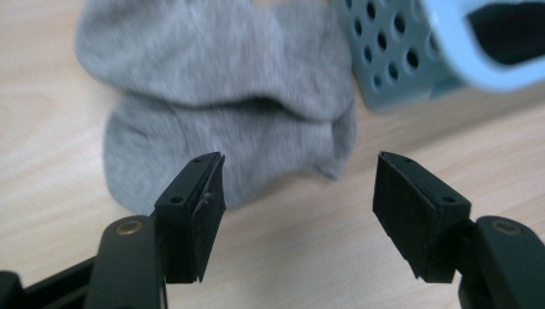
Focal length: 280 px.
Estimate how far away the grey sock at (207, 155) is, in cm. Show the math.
Actual span ≈ 12.7 cm
Endpoints: (104, 152), (343, 161)
Span in pixels = √((343 − 104)² + (161 − 152)²) = 239 px
Distance = focal length × actual span / span in pixels = 280 × 12.7 / 239 = 14.9 cm
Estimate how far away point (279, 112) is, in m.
0.147
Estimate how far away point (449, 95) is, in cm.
17.1
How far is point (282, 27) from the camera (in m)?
0.154
